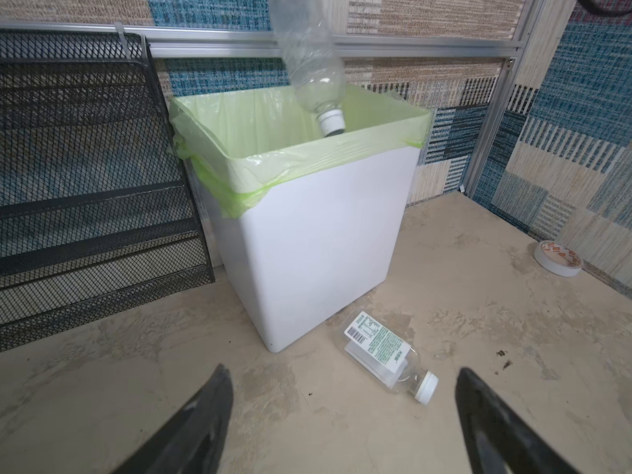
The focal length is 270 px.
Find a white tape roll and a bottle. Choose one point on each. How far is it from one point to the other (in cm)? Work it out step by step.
White tape roll: at (557, 258), depth: about 61.4 cm
Bottle: at (368, 341), depth: about 41.0 cm
Gap in the image plane: about 46.4 cm
Depth gap = 61.4 - 41.0 = 20.4 cm
Total distance = sqrt(gap in the image plane^2 + depth gap^2) = sqrt(46.4^2 + 20.4^2) = 50.7 cm
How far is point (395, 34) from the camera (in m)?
0.510
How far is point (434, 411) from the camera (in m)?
0.380
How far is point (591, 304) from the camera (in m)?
0.546
